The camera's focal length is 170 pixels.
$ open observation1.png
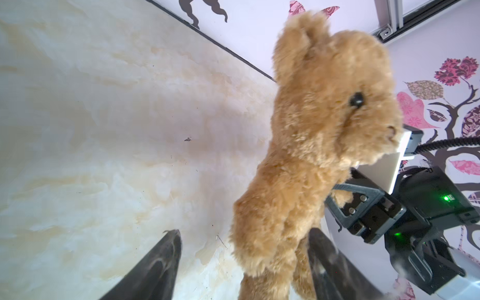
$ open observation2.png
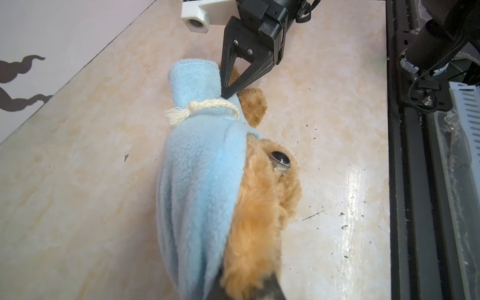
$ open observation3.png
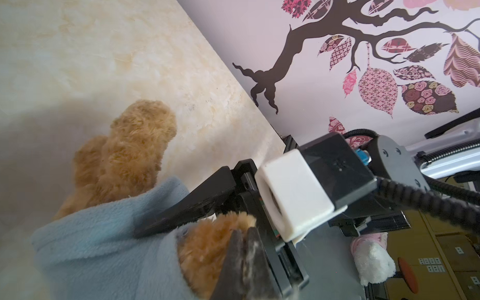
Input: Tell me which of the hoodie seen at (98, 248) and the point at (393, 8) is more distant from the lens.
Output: My answer is the point at (393, 8).
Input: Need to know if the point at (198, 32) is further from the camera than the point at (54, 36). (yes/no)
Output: yes
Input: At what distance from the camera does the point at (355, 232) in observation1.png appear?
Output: The point at (355, 232) in observation1.png sits about 229 millimetres away.
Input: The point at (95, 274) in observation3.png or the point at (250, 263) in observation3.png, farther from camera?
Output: Farther: the point at (95, 274) in observation3.png
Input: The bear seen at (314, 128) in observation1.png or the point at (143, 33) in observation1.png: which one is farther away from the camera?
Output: It would be the point at (143, 33) in observation1.png.
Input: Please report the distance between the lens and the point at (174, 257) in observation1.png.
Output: I'd estimate 92 millimetres.
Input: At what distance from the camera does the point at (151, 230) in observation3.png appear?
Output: It's about 123 millimetres away.
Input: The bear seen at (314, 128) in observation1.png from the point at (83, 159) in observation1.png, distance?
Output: approx 276 millimetres
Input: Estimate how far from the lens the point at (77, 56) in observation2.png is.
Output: About 474 millimetres from the camera.
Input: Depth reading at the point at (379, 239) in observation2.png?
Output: About 214 millimetres from the camera.
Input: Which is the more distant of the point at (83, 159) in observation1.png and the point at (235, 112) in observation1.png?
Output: The point at (235, 112) in observation1.png is the farther one.
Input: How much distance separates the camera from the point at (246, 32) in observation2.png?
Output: Its depth is about 194 millimetres.
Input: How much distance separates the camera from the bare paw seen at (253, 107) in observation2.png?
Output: Somewhere near 241 millimetres.
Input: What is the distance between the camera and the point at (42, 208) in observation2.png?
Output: Roughly 290 millimetres from the viewpoint.
